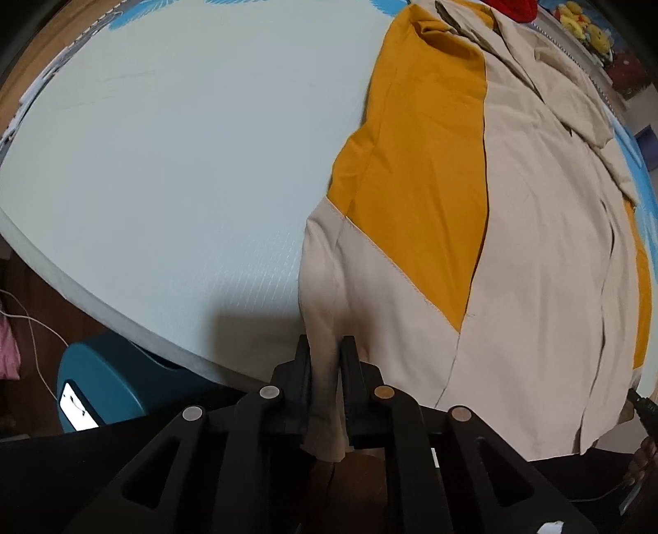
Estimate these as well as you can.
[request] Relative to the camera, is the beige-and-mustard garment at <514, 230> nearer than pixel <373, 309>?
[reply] No
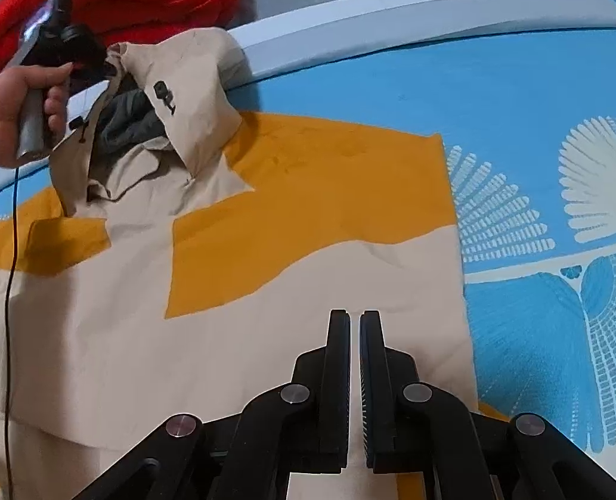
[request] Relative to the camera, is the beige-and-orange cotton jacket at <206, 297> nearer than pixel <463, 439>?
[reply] No
